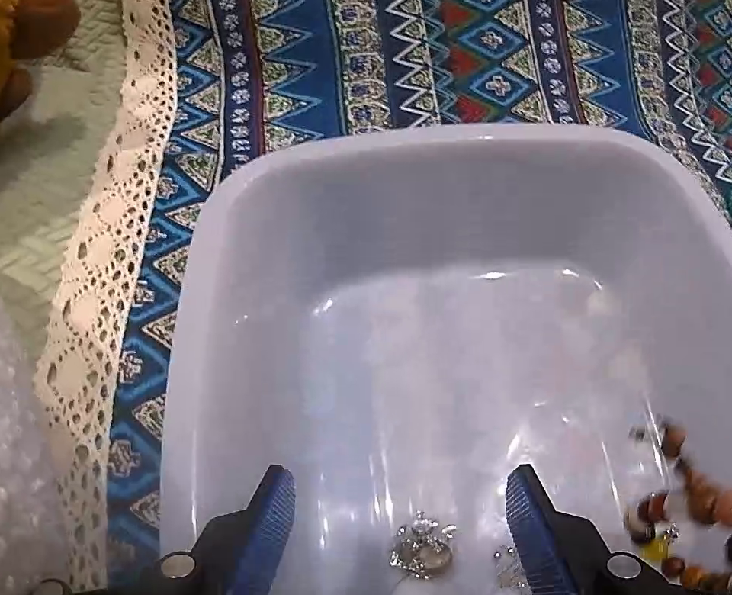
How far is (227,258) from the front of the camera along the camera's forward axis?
0.523 ft

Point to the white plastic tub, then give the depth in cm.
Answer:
(457, 172), 18.9 cm

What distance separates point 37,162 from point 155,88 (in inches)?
3.52

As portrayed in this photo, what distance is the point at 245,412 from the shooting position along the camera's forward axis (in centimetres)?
14.6

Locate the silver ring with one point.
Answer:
[422, 547]

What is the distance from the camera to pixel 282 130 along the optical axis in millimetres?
270

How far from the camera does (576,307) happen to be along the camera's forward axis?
8.12 inches

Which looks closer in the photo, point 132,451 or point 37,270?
point 132,451

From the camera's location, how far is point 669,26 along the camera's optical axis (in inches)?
9.91

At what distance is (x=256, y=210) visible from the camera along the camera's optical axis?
6.98 inches

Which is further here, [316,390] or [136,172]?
[136,172]

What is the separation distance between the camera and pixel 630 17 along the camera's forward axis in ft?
0.830

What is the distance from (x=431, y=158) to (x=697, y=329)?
12.9 centimetres

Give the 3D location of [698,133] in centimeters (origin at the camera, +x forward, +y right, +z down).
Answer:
(26.1, 23.4, -12.7)

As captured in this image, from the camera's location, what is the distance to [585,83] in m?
0.270

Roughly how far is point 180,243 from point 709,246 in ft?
0.740

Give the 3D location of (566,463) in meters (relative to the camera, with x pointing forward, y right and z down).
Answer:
(0.166, 0.080, 0.065)

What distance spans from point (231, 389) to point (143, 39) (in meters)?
0.266

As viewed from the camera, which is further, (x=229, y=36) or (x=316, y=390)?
(x=229, y=36)
